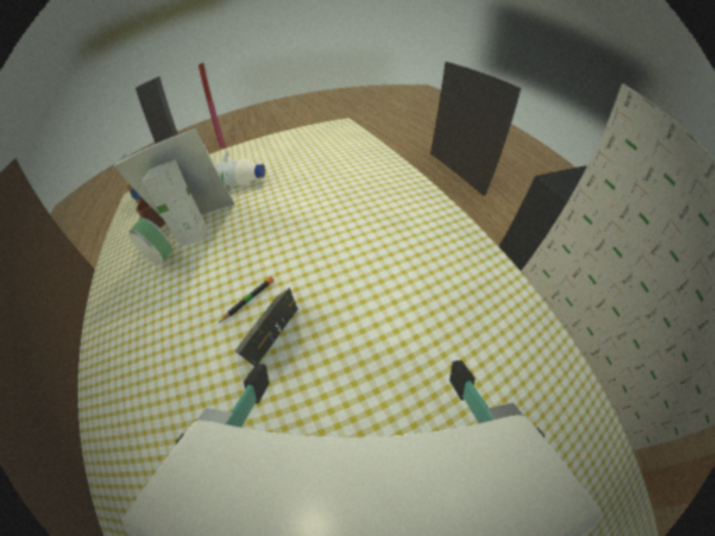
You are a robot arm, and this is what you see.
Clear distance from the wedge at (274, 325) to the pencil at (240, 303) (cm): 1.9cm
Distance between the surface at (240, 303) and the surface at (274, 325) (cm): 7.0cm
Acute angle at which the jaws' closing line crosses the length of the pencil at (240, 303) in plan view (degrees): 47 degrees
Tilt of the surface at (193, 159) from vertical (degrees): 18 degrees
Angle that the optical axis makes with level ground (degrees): 53 degrees
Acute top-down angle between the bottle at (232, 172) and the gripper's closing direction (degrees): 4 degrees
